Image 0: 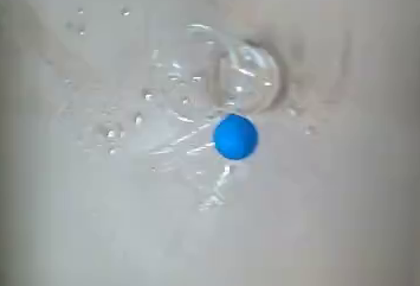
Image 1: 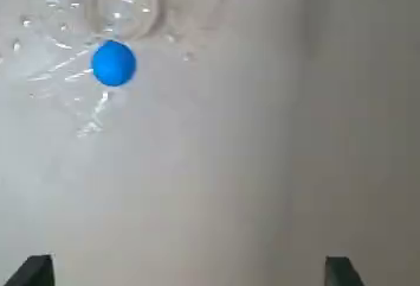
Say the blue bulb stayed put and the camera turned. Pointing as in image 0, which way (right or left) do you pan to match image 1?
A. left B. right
B
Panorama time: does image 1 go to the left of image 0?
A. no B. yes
A
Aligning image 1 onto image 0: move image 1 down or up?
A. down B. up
A
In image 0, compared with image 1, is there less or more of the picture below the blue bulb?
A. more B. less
B
